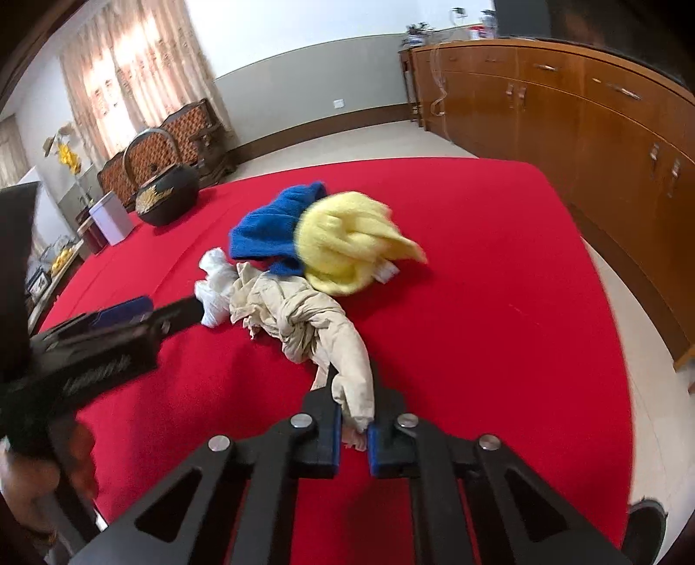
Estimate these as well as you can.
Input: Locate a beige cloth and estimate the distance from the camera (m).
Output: (300, 322), 0.142 meters
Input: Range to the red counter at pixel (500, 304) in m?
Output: That's 0.148 meters.
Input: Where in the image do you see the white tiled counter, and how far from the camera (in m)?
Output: I can't spot any white tiled counter.
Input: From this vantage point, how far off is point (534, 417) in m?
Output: The depth is 0.100 meters.
